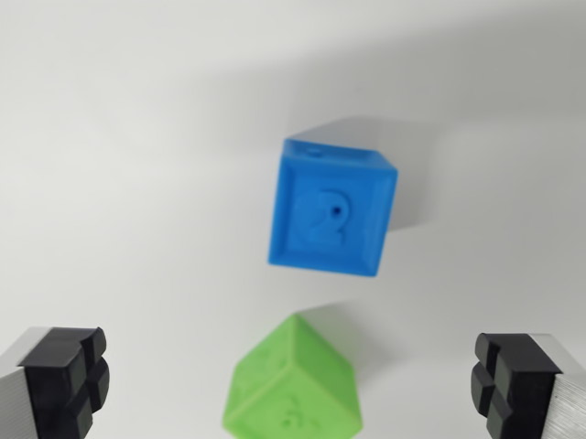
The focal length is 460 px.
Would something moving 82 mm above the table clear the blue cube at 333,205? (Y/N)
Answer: Y
